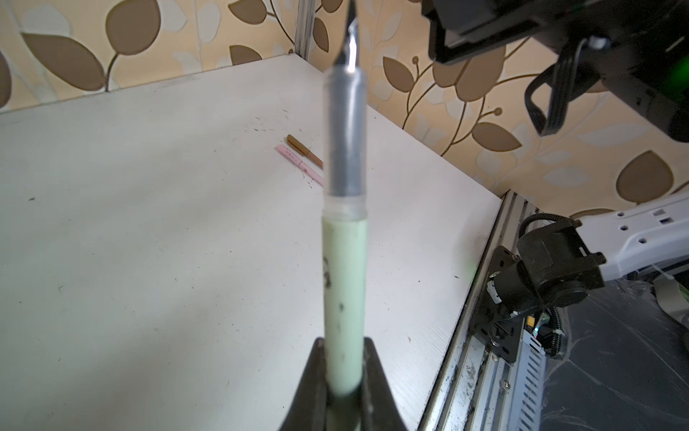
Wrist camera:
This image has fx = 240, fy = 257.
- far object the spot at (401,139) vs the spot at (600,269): the spot at (401,139)
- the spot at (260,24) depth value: 24.7 inches
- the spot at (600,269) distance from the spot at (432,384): 9.1 inches
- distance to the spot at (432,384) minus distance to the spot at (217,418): 2.7 inches
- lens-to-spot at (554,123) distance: 4.9 inches
